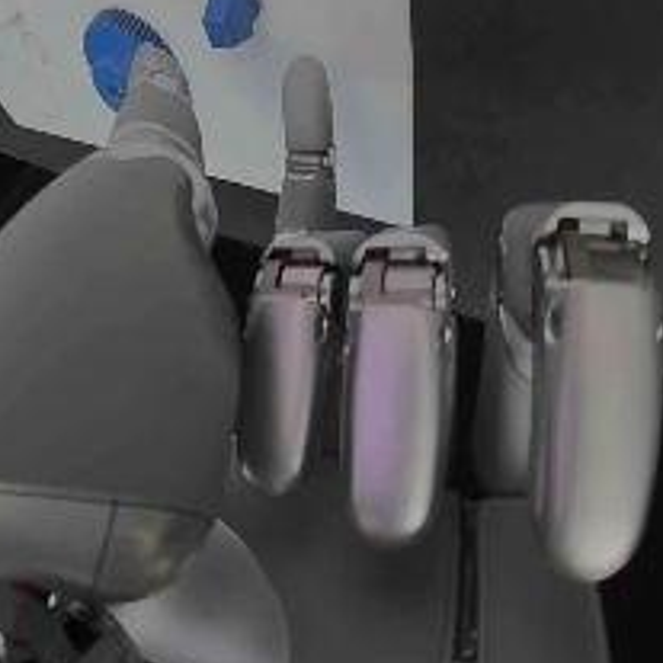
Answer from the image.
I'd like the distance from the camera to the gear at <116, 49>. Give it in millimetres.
Maybe 165 millimetres.
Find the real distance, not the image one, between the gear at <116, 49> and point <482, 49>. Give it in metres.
About 0.163 metres, straight-line.
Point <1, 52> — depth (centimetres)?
About 22.9 centimetres.
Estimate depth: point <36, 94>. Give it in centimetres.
The depth is 25.9 centimetres.
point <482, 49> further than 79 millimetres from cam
Yes.
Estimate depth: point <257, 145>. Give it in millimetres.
Close to 212 millimetres.
